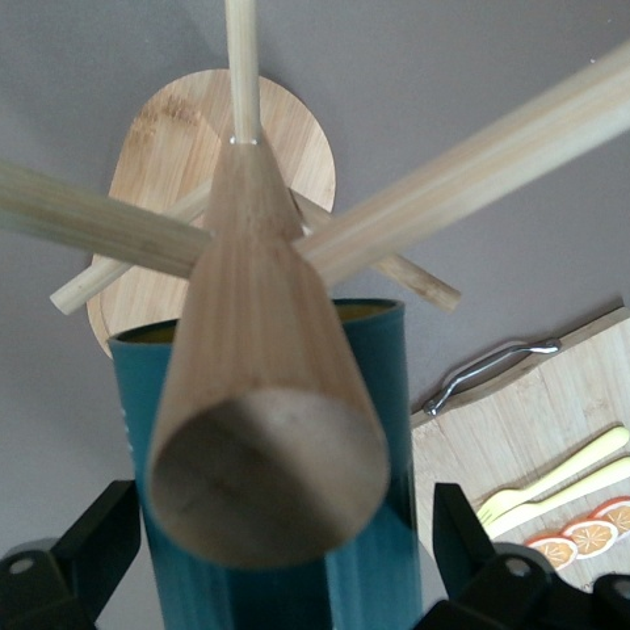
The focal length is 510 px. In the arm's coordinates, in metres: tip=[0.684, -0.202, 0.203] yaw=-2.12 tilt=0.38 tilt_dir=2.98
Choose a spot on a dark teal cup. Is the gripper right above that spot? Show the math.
Dark teal cup: at (364, 587)
Spot straight below the gripper: (256, 286)
Error right in the image ≈ 0.013 m
Error up in the image ≈ 0.027 m (measured parallel to the ground, though from here the point appears below the landing spot)
Image right, in the arm's axes = (cos(yaw), sin(yaw)) = (cos(-2.12), sin(-2.12)) = (-0.522, -0.853)
Image up, in the arm's axes = (-sin(yaw), cos(yaw)) = (0.853, -0.522)
Move = error right × image right + error up × image up = 0.013 × (-0.522, -0.853) + 0.027 × (0.853, -0.522) = (0.016, -0.025) m
Target = tip + move = (0.684, -0.202) + (0.016, -0.025) = (0.700, -0.227) m
Length of the move = √(0.016² + (-0.025)²) = 0.030 m
Lined up (within 0.02 m)? 0.030 ≥ 0.02, so no
